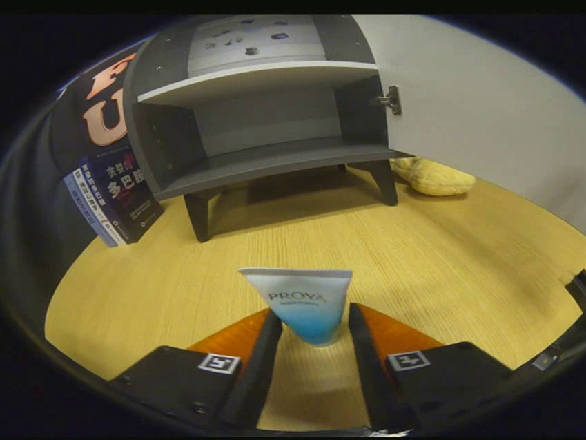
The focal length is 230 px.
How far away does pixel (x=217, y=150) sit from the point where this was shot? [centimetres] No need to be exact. I'd say 62 centimetres.
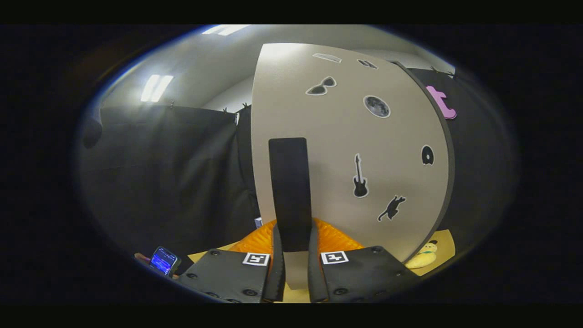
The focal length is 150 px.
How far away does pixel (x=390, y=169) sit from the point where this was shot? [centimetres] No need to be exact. I'd say 16 centimetres.
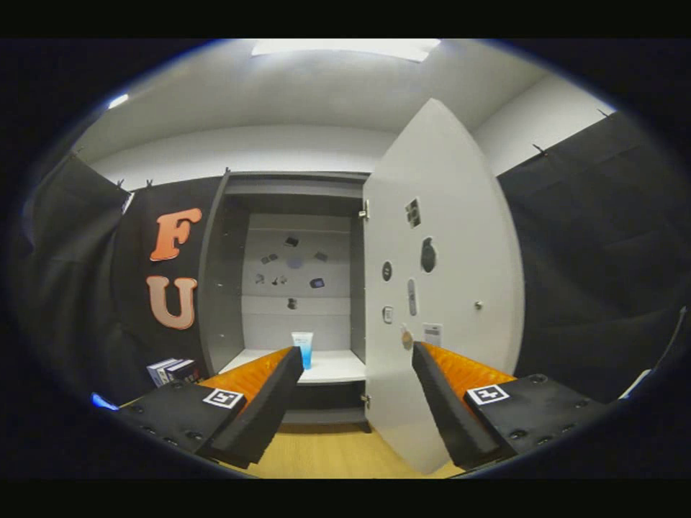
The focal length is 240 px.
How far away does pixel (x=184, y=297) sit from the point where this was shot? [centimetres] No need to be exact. I'd say 88 centimetres.
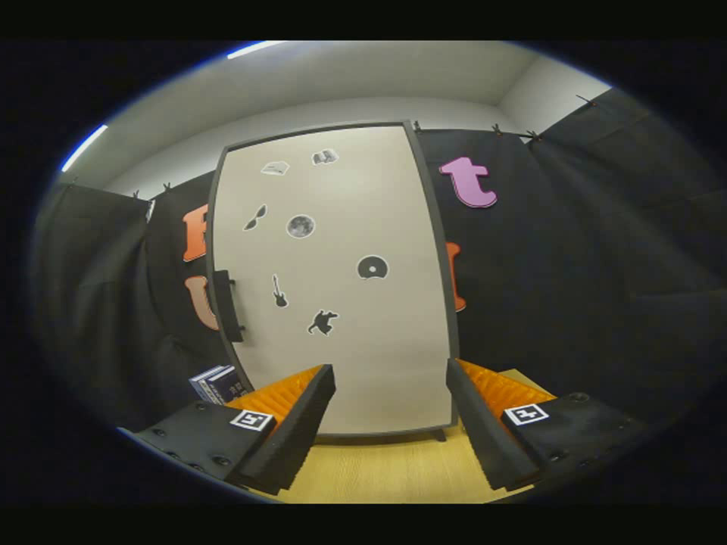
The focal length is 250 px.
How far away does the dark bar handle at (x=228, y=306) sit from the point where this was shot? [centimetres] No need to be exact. I'd say 36 centimetres.
